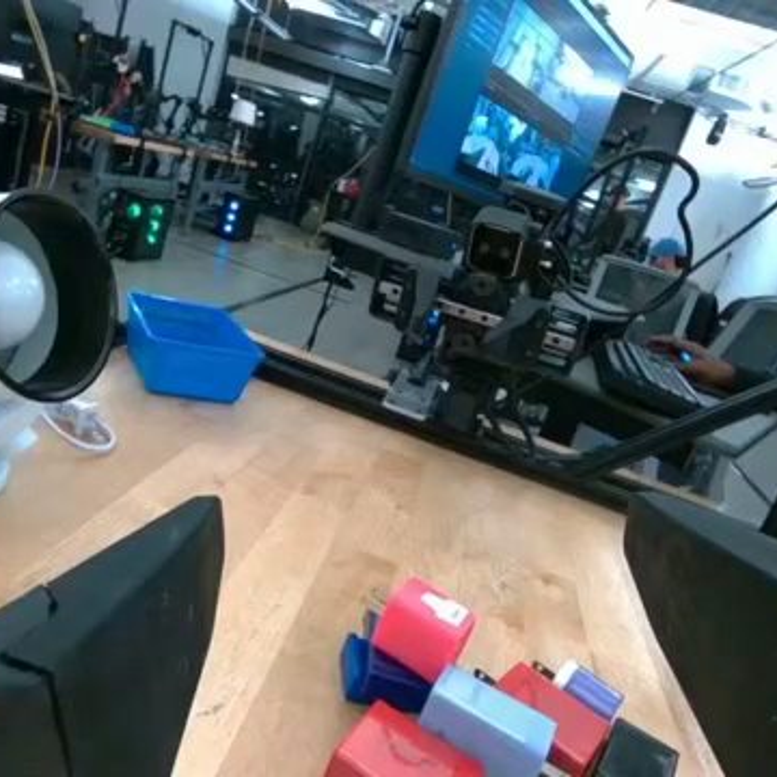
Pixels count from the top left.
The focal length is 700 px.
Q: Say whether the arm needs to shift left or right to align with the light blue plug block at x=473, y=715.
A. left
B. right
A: B.
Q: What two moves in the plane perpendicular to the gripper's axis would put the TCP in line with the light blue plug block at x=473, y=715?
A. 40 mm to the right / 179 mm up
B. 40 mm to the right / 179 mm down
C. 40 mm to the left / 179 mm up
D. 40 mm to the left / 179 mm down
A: B.
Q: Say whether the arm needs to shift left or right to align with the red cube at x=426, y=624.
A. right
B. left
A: A.
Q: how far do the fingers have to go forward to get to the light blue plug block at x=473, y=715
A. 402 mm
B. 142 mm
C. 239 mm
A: B.
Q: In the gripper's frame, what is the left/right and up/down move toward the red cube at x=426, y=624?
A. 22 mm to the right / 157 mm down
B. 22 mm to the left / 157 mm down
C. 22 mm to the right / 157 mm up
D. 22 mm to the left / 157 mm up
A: A.
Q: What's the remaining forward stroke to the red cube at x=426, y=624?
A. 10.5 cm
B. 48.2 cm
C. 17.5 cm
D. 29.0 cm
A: C.
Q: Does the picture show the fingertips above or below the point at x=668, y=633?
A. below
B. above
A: B.
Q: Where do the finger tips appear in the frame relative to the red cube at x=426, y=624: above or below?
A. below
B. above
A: B.
